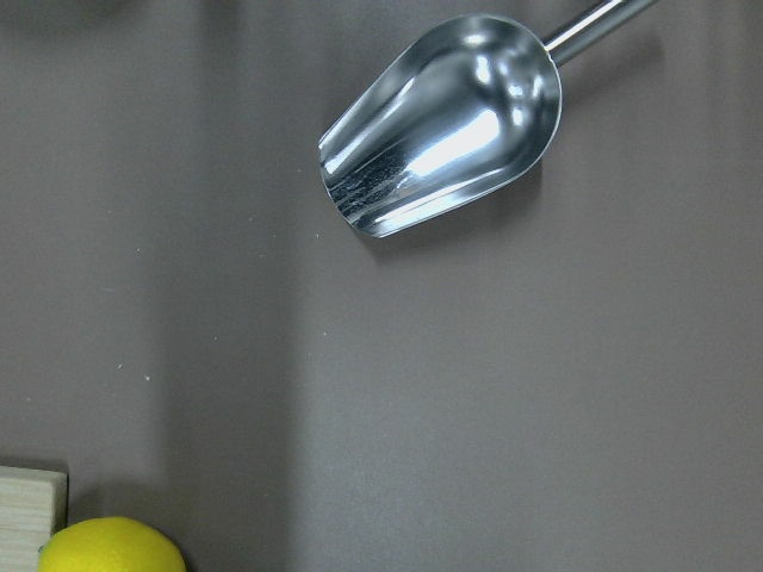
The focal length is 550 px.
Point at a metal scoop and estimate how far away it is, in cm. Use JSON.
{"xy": [461, 113], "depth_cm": 32.8}
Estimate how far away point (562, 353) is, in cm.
36.1
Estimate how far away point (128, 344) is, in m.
0.36
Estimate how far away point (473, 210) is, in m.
0.36
